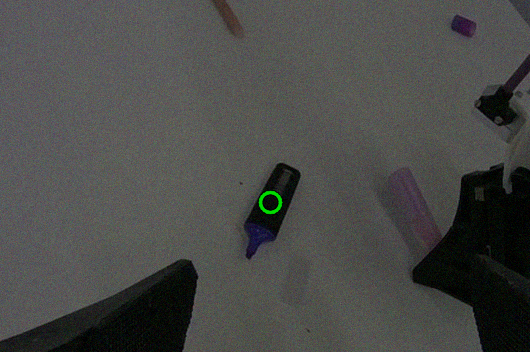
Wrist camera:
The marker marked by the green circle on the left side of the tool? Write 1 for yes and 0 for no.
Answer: 1
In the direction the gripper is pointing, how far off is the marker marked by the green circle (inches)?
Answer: Estimated 6.7 inches.
